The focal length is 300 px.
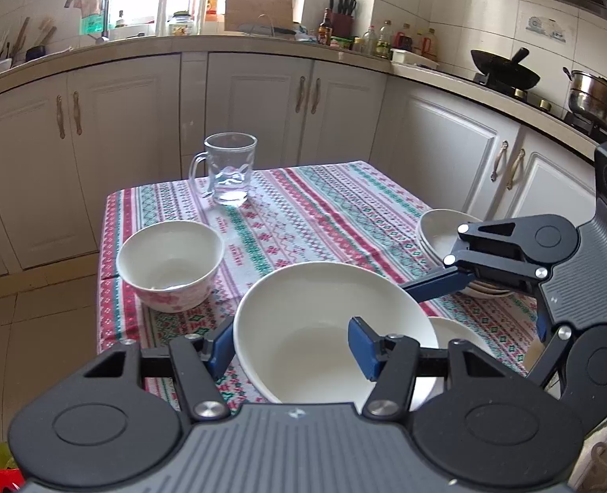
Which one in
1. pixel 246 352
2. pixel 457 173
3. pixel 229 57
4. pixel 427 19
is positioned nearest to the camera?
pixel 246 352

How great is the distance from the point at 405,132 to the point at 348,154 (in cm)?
27.8

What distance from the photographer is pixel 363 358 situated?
0.117 meters

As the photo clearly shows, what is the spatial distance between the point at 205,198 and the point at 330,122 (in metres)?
0.830

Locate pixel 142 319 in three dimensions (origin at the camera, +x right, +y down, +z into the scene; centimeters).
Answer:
(-16.3, 7.3, 26.0)

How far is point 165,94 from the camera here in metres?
0.767

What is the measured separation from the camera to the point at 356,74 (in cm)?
103.1

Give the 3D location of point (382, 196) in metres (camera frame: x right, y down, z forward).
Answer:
(0.154, -0.098, 0.553)

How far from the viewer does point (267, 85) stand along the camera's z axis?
0.917 metres

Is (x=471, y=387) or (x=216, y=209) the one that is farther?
(x=216, y=209)

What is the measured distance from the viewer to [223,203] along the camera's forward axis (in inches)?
17.86

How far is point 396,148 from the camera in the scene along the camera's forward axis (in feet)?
3.866

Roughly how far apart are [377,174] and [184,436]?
642mm

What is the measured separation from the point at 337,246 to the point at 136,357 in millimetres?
343

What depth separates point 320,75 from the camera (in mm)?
974

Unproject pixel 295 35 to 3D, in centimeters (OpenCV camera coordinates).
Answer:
(-3.1, -104.6, 118.8)

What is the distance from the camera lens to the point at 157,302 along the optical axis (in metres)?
0.244

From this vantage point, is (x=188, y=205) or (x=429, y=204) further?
(x=429, y=204)

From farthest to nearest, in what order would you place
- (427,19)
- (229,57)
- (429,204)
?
(427,19), (429,204), (229,57)

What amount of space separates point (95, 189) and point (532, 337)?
118.5cm

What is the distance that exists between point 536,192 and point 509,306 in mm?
595

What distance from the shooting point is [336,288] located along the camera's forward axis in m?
0.188

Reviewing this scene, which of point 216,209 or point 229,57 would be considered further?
point 229,57
